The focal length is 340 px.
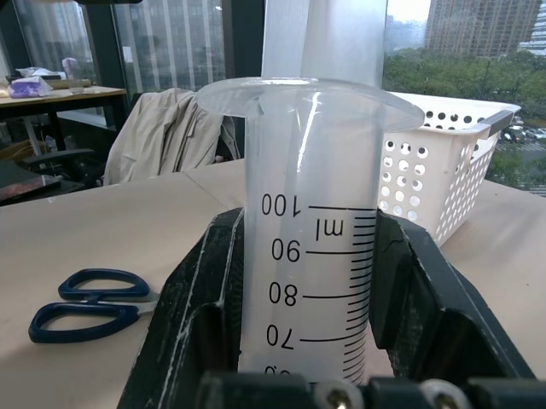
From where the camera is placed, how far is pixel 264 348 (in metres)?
0.079

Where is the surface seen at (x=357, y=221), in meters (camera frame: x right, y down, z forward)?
(0.020, 0.004, 0.075)

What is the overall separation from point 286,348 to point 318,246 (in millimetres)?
25

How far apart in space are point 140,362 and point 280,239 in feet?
0.119

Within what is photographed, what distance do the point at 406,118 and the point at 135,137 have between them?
105.4 cm

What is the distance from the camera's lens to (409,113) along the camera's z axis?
83 mm

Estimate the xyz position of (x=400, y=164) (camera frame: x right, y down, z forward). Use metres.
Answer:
(0.109, -0.033, 0.280)

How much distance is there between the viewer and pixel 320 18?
0.251 feet

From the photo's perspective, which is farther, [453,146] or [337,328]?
[453,146]

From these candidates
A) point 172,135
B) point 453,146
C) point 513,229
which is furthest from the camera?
point 172,135

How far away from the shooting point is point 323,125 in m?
0.073

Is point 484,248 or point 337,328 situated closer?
point 337,328

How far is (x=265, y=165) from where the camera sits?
0.253 ft

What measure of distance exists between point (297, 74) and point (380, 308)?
0.057 meters

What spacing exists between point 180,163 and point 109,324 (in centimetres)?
72.4

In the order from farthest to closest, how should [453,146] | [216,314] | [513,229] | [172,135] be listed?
[172,135] > [513,229] > [453,146] > [216,314]

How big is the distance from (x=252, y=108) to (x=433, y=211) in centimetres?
24.6

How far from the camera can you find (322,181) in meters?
0.073

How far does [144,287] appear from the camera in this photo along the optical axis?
28.0cm

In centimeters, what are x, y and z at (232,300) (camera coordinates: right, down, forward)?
(-0.7, 1.9, 6.7)

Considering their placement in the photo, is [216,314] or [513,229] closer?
[216,314]

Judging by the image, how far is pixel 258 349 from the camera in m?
0.080

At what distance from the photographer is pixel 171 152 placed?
3.093 feet
